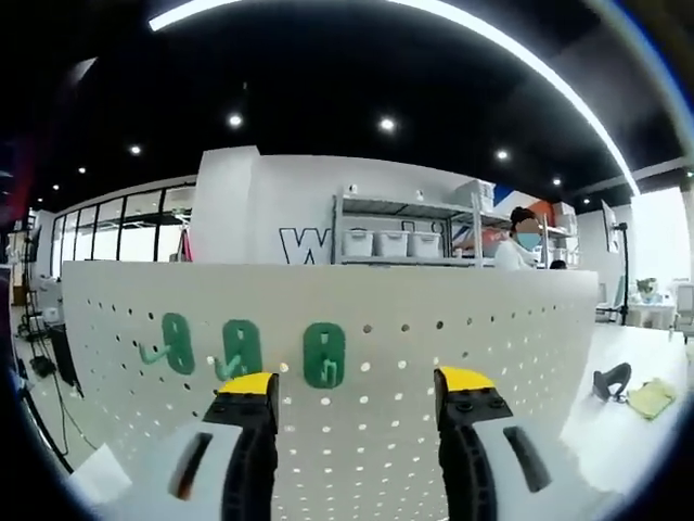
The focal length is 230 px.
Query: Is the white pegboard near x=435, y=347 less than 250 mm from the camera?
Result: yes
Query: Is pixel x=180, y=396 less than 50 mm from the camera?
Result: no
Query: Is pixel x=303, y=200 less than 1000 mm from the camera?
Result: no
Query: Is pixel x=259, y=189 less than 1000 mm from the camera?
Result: no
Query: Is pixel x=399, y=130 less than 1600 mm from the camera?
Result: no
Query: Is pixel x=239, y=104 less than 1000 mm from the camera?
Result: no
